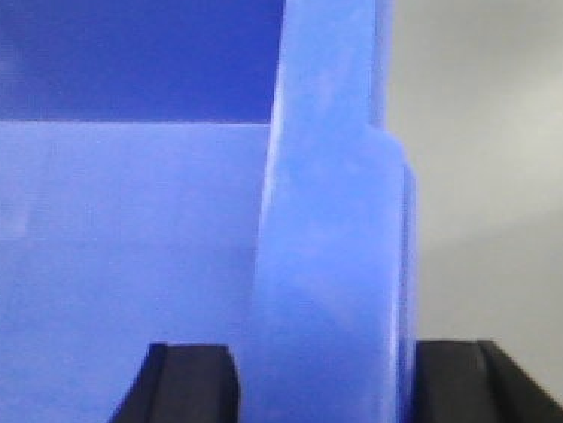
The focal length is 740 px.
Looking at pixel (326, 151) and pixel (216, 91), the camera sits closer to pixel (326, 151).
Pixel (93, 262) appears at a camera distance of 30cm.
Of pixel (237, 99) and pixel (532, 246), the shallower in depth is pixel (237, 99).
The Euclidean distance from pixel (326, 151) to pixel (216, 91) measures 20cm.
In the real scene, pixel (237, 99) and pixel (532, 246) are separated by 104cm, point to point.
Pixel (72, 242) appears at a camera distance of 31cm.
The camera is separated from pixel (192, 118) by 32cm.
